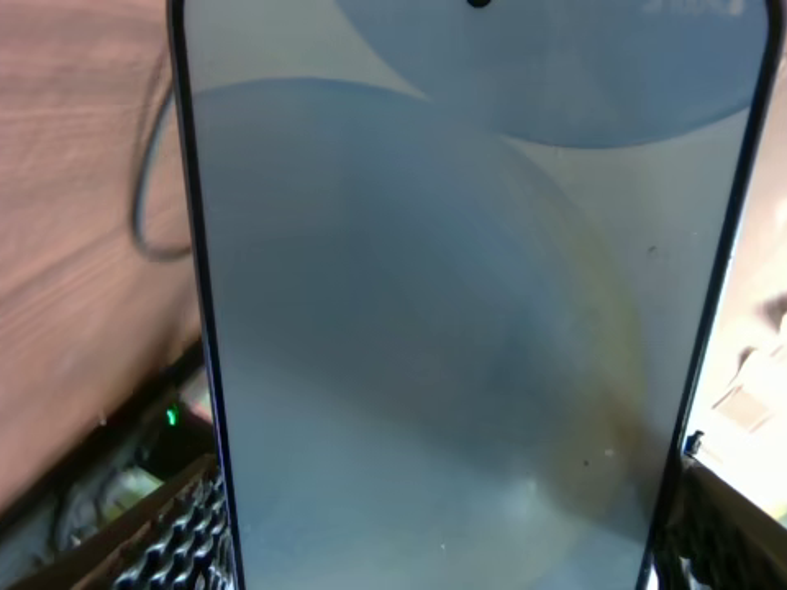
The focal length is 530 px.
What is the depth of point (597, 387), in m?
0.09
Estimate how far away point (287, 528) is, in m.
0.10
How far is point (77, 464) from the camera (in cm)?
37.0
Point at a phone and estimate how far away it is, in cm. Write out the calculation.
Pixel: (471, 158)
Edge pixels: (200, 295), (717, 295)
Apparent size = 717 − 200 = 517 px
Actual size ≈ 7.7 cm
Depth = focal length × actual size ÷ apparent size = 530 × 7.7 ÷ 517 = 7.9 cm
